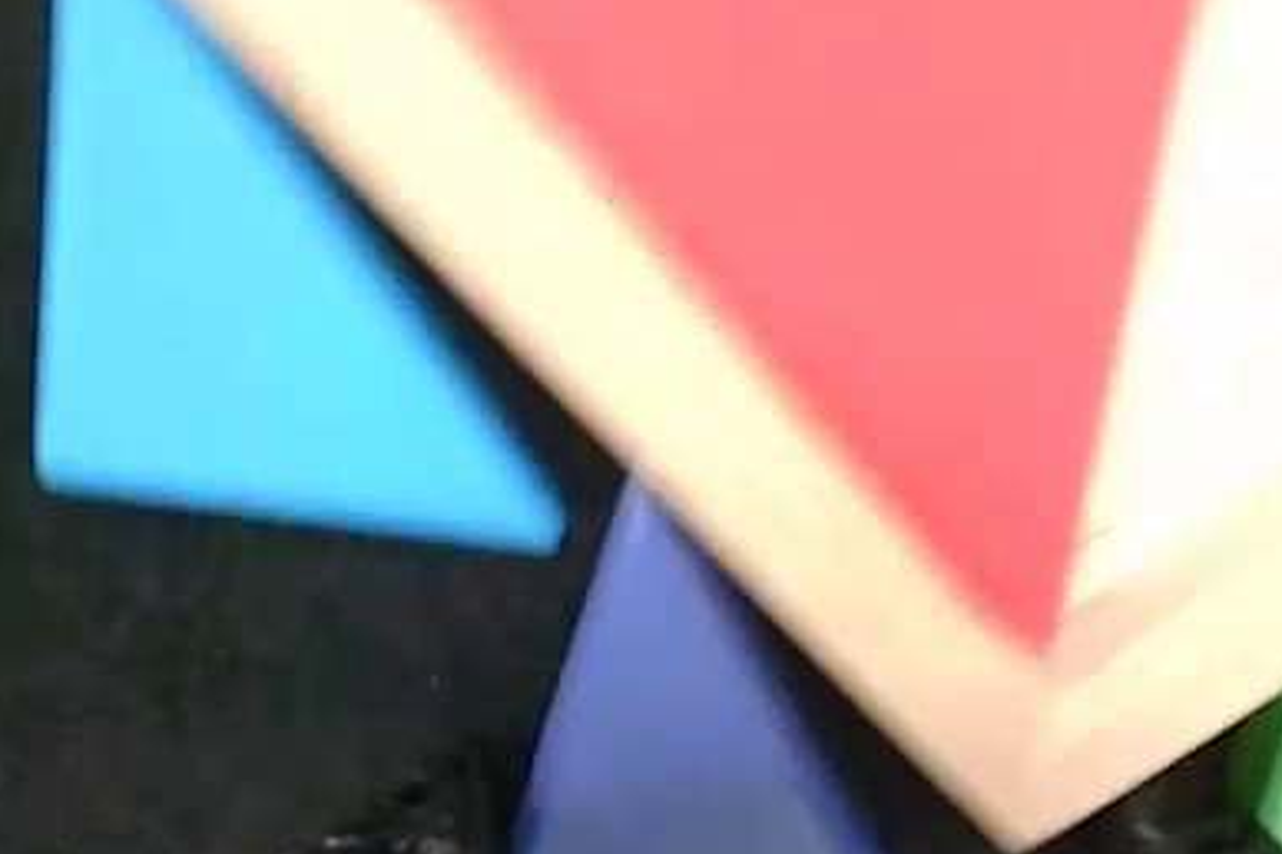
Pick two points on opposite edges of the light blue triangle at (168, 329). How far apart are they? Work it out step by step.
Real size ≈ 2.6 cm
Opposite edges: (38, 433), (339, 195)
Size in pixels = sqrt((339 - 38)^2 + (433 - 195)^2) = 384 px
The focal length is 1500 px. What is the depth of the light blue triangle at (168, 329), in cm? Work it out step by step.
Depth = focal length * real size / size in pixels = 1500 * 2.6 / 384 = 10.2 cm
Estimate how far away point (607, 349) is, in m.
0.099
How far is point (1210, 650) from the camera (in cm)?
10.8
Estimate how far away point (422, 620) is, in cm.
11.7
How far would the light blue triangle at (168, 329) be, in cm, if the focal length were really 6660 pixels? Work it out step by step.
Depth = focal length * real size / size in pixels = 6660 * 2.6 / 384 = 45.1 cm
